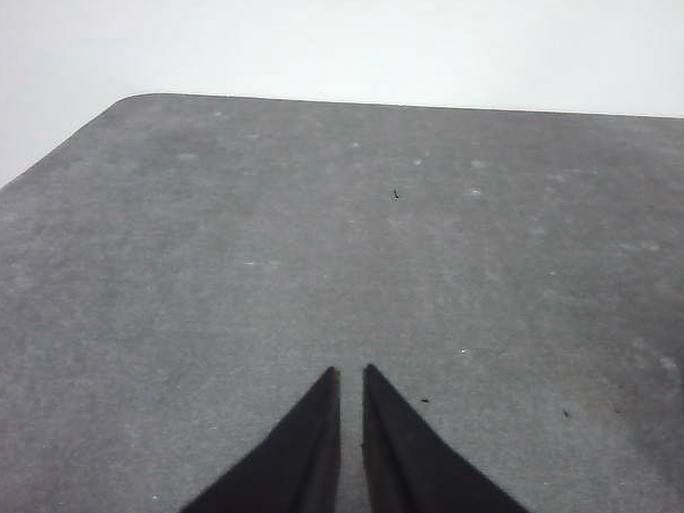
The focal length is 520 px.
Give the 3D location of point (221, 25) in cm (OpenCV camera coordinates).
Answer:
(-14.9, -28.6, 64.6)

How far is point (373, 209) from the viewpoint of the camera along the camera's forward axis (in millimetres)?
446

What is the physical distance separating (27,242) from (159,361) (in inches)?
6.75

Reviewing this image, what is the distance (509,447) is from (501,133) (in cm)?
46.2

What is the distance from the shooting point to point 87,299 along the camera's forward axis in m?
0.33

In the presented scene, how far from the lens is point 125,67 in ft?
2.21

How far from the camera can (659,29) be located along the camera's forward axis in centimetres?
64.4

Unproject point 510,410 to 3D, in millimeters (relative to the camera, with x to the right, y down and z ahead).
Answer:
(87, 80, 267)

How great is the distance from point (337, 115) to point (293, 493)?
0.62 meters

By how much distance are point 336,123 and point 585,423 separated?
46.5 centimetres

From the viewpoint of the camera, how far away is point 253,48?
0.66 m

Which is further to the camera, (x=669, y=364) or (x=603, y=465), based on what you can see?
(x=669, y=364)

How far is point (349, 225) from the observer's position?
16.59 inches

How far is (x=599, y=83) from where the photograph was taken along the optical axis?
0.68m

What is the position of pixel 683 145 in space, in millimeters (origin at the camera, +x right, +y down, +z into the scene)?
(410, -134, 615)

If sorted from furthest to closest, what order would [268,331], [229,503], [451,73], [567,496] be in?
[451,73] → [268,331] → [567,496] → [229,503]

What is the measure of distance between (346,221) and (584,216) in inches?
8.25

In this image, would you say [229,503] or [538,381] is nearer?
[229,503]

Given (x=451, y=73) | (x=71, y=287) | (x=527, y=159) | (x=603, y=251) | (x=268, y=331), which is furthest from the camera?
(x=451, y=73)

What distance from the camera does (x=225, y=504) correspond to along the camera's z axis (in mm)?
71

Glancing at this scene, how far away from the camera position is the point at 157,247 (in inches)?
15.01

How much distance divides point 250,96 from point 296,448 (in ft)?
2.20

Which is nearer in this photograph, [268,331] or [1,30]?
[268,331]
